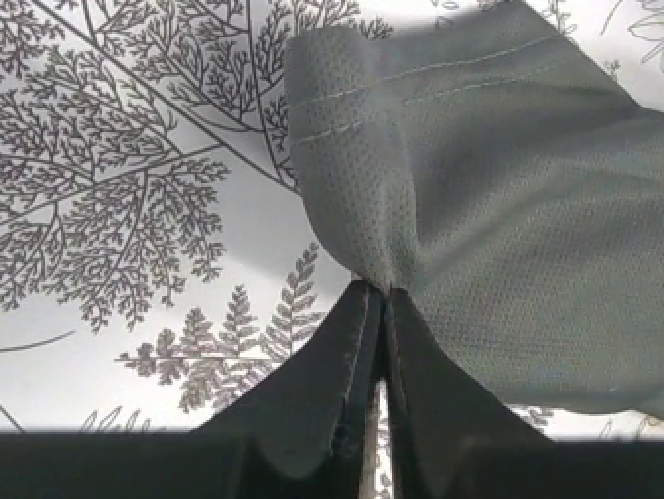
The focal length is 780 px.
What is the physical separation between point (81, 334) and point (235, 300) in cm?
3.6

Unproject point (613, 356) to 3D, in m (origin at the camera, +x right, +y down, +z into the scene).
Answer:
(0.079, 0.030, 0.214)

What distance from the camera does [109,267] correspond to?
176 mm

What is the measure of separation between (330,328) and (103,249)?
0.252 feet

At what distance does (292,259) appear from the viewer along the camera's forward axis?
0.195 m

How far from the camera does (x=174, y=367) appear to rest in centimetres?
19.5

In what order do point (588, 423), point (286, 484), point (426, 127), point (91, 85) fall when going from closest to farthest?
point (286, 484) < point (91, 85) < point (426, 127) < point (588, 423)

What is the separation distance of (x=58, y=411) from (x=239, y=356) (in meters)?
0.044

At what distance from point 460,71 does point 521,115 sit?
0.81 inches

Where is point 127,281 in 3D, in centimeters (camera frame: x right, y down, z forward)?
(-4.6, 0.7, 18.0)

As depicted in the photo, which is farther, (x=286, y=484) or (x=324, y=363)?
(x=324, y=363)

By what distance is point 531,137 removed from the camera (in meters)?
0.190

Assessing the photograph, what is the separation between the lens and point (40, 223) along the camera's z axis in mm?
165

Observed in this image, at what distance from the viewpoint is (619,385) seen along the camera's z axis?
22.2 centimetres

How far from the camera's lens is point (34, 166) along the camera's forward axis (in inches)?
6.29

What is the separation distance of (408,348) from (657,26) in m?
0.153

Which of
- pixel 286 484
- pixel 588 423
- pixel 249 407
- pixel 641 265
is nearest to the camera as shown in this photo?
pixel 286 484

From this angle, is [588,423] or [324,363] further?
[588,423]

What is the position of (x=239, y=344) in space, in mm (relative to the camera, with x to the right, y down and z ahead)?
(-23, 24, 200)

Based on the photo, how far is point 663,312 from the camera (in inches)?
8.46

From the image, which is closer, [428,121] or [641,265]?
[428,121]

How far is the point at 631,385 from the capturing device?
0.226 m
